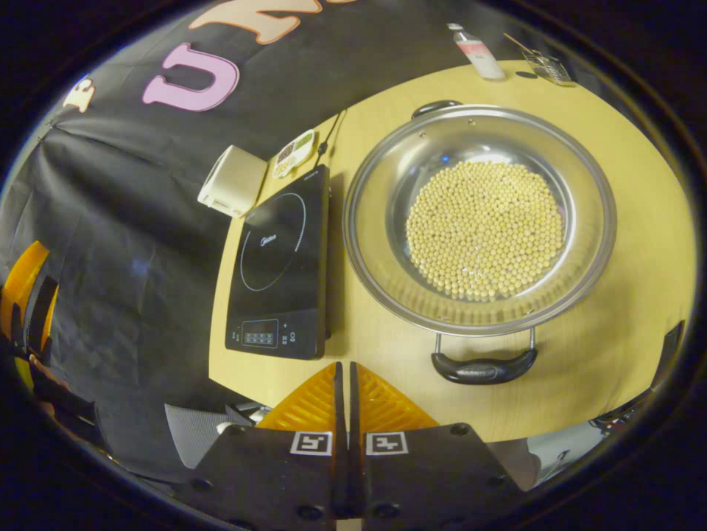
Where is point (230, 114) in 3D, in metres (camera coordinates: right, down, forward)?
(-0.346, -0.497, 0.475)

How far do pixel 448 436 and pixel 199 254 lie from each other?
1022 mm

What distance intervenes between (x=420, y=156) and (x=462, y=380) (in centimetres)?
29.7

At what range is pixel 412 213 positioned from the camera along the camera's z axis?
0.966 feet

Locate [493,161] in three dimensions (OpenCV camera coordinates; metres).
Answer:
(0.183, -0.154, 0.240)

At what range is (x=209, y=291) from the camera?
840mm

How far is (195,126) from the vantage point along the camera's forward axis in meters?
0.474

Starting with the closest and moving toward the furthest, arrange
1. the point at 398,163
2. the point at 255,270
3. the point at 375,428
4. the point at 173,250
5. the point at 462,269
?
1. the point at 375,428
2. the point at 462,269
3. the point at 398,163
4. the point at 255,270
5. the point at 173,250

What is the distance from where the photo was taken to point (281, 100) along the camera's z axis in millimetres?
473

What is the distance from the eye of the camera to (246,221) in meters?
0.495

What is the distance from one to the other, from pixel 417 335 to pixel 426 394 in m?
0.082

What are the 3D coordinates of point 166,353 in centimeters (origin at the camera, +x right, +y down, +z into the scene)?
(-75.8, 40.2, 66.7)

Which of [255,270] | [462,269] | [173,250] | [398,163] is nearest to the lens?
[462,269]

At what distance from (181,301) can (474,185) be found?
1024 millimetres

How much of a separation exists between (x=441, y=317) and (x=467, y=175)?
21.4 cm

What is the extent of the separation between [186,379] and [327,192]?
0.994m

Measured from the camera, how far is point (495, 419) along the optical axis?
162 mm

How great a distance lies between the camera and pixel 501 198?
232mm

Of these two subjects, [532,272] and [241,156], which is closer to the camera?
[532,272]

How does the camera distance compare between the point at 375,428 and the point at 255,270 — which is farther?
the point at 255,270

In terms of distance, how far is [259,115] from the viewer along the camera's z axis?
20.05 inches

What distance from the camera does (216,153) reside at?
61.2cm
